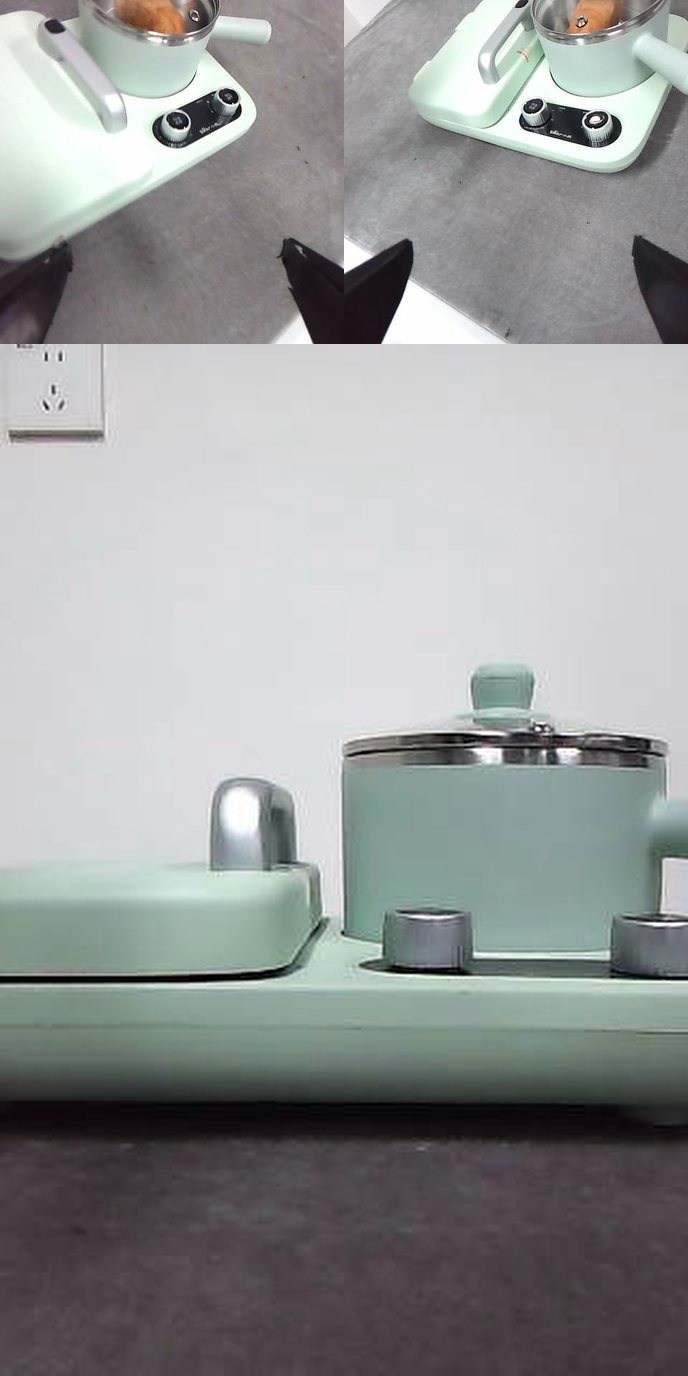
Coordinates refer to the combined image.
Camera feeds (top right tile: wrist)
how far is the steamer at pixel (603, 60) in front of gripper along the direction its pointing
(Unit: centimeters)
~27.8cm

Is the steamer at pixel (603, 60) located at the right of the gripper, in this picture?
Yes

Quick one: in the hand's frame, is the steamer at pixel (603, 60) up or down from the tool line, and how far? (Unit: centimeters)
5.6cm up

